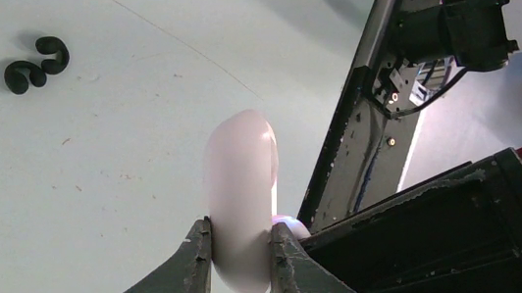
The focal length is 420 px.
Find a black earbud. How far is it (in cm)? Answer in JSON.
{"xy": [49, 44], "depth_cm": 30.4}
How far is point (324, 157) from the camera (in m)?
0.48
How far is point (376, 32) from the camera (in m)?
0.51
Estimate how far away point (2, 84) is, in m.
0.30
